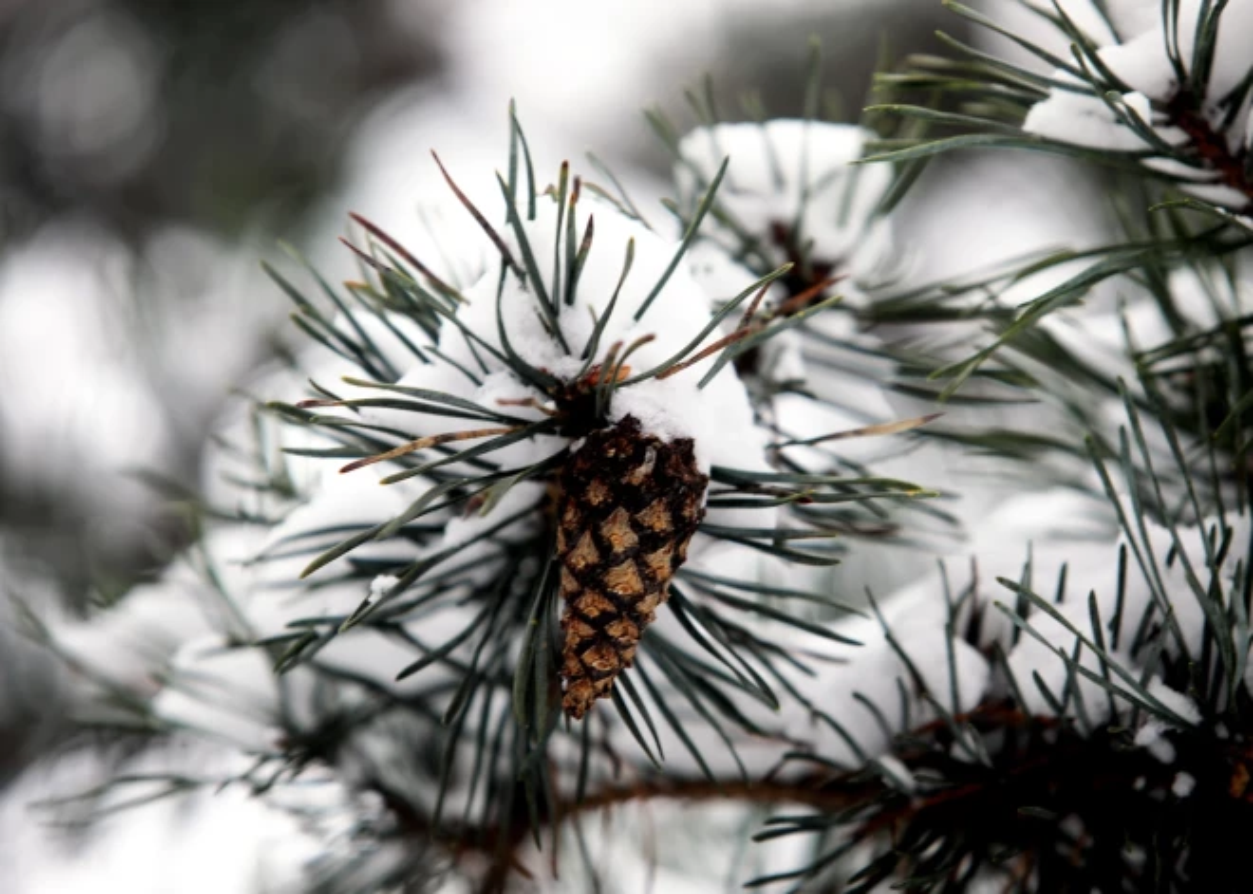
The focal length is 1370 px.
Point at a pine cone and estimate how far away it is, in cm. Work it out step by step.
Position in the image: (621, 549)
Opposite edges: (579, 716), (636, 420)
Apparent size = sqrt((636 - 579)**2 + (716 - 420)**2) = 301 px
Actual size ~ 4.8 cm
Distance = focal length * actual size / apparent size = 1370 * 4.8 / 301 = 21.8 cm
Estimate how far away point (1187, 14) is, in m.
0.24
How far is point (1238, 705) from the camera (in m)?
0.24
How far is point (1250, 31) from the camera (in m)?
0.23
